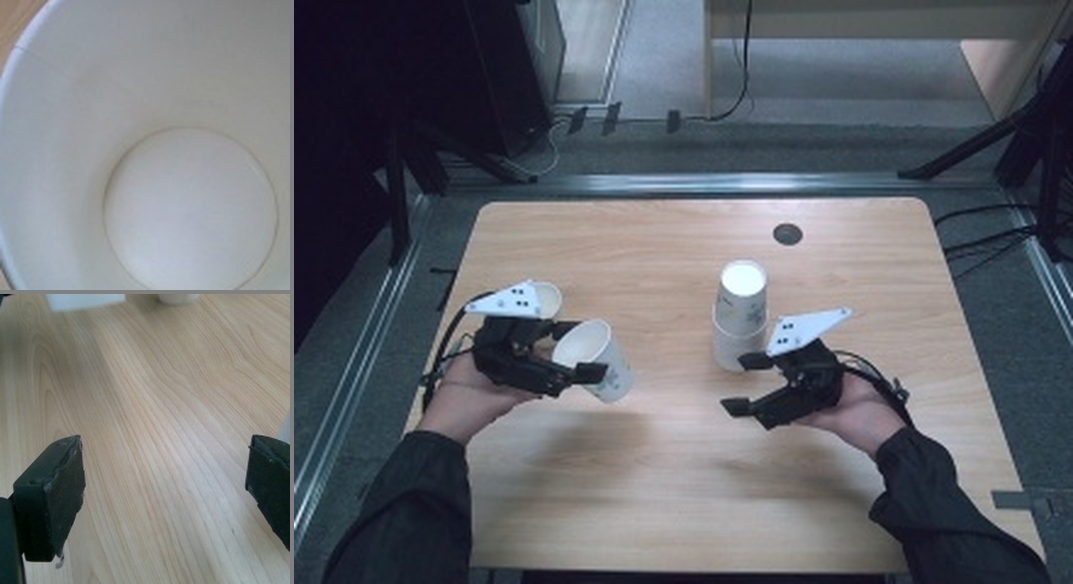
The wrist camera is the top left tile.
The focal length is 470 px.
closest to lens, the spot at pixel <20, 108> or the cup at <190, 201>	The spot at pixel <20, 108>
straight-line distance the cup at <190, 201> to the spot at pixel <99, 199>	2.1 centimeters
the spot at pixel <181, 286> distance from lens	10.5 centimeters
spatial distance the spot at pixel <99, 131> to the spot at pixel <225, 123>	3.0 centimeters
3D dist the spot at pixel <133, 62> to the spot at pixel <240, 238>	4.5 centimeters
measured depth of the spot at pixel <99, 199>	11.1 centimeters
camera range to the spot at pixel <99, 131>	10.5 centimeters
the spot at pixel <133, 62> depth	9.8 centimeters
